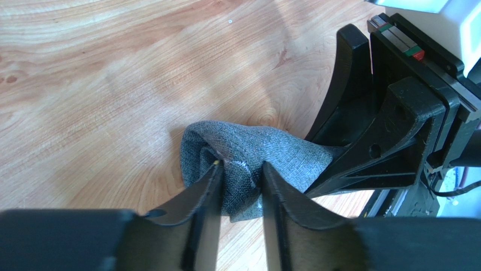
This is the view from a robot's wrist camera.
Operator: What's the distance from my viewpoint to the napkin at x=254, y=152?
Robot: It's roughly 0.142m from the lens.
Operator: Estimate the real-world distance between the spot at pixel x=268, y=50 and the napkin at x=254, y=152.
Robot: About 0.115m, straight-line.
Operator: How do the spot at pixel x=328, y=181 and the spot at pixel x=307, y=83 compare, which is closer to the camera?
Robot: It's the spot at pixel x=328, y=181.
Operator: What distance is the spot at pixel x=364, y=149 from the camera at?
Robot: That's 0.149m.
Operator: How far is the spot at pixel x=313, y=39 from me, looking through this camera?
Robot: Somewhere near 0.254m.
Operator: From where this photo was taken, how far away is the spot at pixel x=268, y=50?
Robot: Approximately 0.217m.
